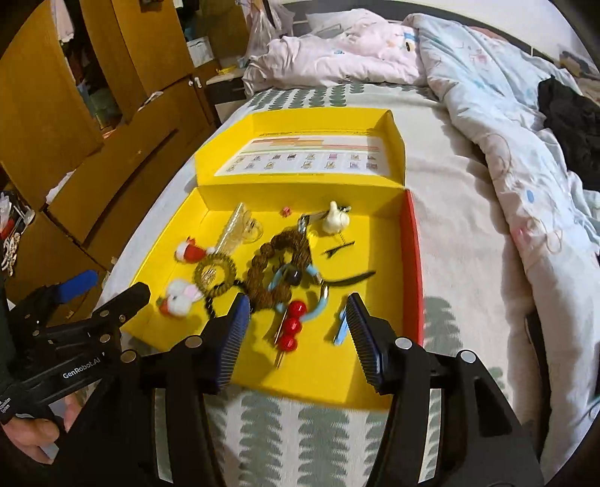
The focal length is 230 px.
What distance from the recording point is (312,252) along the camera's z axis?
0.970ft

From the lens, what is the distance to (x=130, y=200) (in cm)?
88.3

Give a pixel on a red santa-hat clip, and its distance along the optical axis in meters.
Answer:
(191, 252), 0.311 meters

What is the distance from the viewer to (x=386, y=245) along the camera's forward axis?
285mm

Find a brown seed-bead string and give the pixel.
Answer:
(279,259)

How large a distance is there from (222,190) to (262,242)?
0.115 metres

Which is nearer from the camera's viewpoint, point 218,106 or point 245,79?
point 245,79

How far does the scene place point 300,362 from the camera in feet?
0.683

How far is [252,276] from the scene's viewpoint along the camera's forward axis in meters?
0.260

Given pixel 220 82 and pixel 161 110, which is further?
pixel 220 82

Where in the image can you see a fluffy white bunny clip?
(181, 296)

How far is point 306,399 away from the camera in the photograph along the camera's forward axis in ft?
0.604

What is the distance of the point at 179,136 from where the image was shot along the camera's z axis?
3.664ft

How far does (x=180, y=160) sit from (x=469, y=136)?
136.1 cm

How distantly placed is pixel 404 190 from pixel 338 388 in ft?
0.810

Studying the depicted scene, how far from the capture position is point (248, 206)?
0.369 meters

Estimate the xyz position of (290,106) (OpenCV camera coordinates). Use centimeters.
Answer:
(-1.7, -39.8, 61.1)

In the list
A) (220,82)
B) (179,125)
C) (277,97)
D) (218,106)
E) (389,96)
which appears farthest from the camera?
(218,106)

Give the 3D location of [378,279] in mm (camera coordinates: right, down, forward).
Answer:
(94, 45, 254)

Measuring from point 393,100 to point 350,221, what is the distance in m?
0.498

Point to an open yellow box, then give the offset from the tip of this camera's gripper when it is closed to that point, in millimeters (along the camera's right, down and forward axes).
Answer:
(376, 266), offset (95, -5, 137)
